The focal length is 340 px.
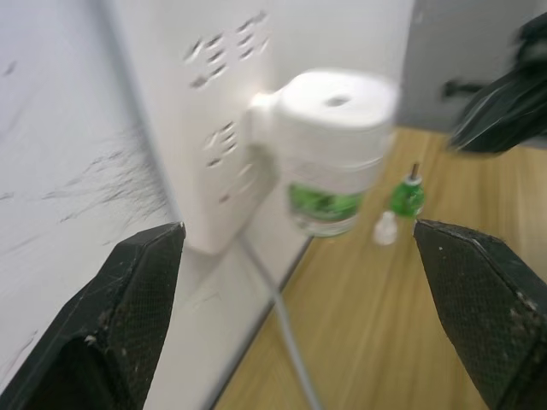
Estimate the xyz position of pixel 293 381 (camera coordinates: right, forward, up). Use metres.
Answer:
(0.019, 0.304, -0.160)

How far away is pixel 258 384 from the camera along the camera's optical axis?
0.997 ft

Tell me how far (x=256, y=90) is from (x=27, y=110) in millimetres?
110

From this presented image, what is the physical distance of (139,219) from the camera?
0.18 meters

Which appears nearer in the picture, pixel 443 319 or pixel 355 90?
pixel 443 319

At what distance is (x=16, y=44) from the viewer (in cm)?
10.8

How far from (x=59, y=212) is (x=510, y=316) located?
0.15 meters

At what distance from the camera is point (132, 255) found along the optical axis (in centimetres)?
7.2

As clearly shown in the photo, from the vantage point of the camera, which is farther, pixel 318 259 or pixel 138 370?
pixel 318 259

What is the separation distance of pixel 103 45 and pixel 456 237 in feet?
0.46

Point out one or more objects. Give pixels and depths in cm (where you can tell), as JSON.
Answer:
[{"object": "dark wick", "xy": [414, 171]}, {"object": "small white cap", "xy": [385, 229], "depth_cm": 41.9}]

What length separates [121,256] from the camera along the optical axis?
0.07 m

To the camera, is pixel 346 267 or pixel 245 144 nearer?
pixel 245 144

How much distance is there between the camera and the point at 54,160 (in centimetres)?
12.8

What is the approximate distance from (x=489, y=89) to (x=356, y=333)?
25.2cm

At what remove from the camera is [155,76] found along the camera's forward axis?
0.13 m

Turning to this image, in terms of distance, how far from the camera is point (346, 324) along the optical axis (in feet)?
1.13

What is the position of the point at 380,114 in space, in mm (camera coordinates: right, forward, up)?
(48, 149, 40)
